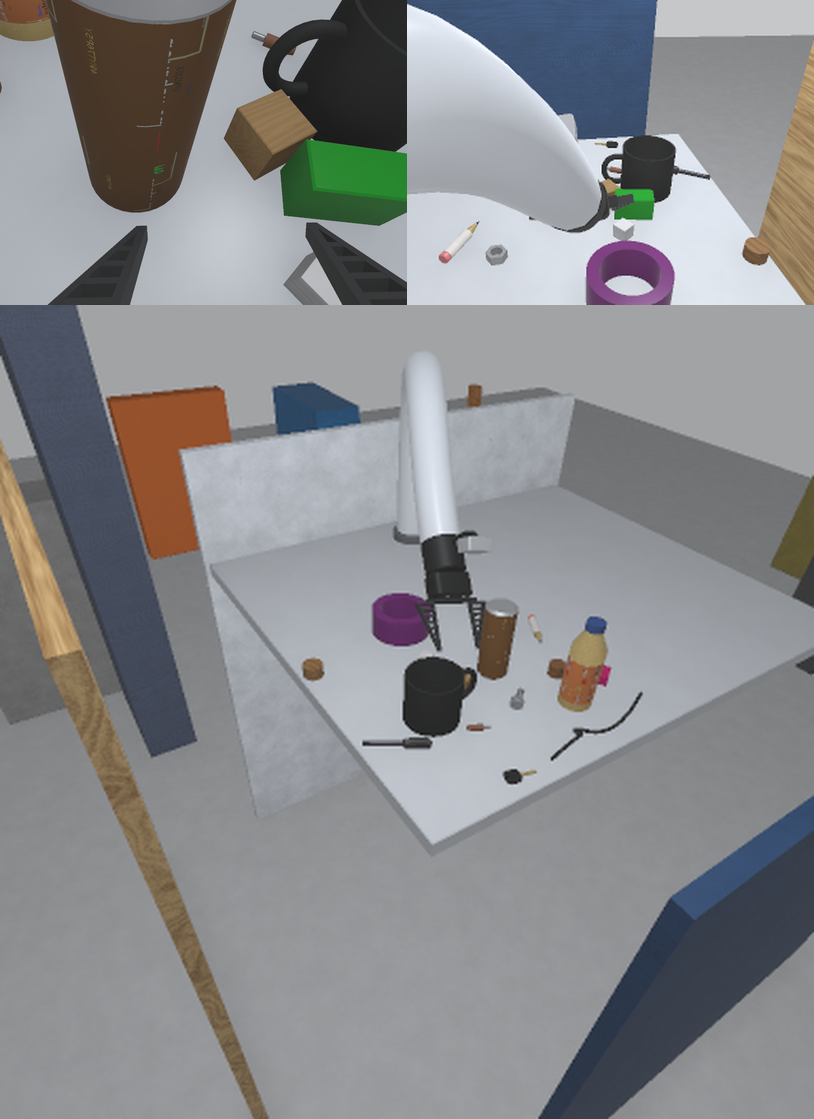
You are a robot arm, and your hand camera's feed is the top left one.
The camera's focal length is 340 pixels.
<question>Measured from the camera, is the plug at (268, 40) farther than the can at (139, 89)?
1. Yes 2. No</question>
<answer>1</answer>
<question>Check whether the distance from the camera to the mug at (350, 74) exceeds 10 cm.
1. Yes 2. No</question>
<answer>1</answer>
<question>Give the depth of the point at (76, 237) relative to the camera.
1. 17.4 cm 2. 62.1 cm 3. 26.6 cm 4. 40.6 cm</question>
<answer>1</answer>
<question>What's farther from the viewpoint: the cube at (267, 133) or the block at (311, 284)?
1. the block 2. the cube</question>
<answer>2</answer>
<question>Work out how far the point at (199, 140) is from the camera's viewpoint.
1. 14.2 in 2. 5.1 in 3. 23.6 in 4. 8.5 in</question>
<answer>4</answer>
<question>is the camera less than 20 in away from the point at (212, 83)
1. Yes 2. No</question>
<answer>1</answer>
